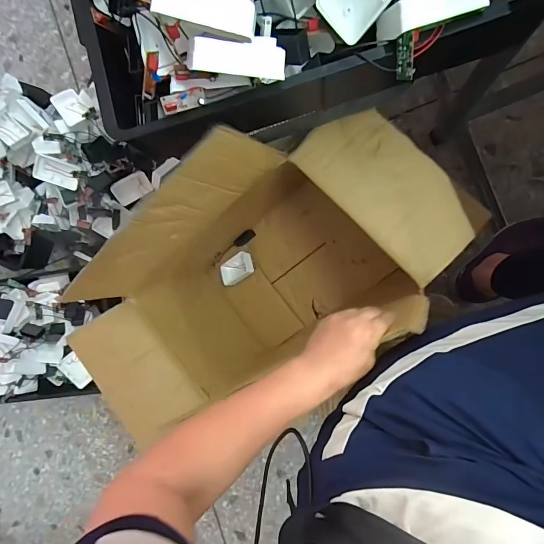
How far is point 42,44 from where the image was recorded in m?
1.117

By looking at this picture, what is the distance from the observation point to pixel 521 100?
0.883m

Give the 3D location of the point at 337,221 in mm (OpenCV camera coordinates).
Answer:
(141, -108, 762)

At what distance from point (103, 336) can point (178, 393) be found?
18.1cm

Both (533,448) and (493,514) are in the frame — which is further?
(533,448)

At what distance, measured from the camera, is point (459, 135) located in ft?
2.642

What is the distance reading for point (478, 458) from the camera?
0.292 meters

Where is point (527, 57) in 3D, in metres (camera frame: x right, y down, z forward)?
(0.628, -0.528, 0.869)

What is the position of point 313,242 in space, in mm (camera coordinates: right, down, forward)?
(94, -68, 809)

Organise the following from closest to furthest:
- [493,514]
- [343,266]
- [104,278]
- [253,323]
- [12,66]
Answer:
[493,514] → [104,278] → [343,266] → [253,323] → [12,66]

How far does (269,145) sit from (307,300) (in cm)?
44.7

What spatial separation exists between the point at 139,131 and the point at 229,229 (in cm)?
47.7

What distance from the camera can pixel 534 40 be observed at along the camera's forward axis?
868 mm

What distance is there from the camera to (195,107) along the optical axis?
0.374 metres

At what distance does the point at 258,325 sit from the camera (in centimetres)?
90.5

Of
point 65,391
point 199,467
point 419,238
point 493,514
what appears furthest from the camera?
point 65,391

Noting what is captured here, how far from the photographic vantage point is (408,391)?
1.110 ft

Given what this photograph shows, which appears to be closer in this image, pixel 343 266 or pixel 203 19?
pixel 203 19

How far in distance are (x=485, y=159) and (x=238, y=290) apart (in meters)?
0.705

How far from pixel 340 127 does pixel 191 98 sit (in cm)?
22.4

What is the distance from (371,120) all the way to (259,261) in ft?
1.504

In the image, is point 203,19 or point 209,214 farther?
point 209,214

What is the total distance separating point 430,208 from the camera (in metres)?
0.483
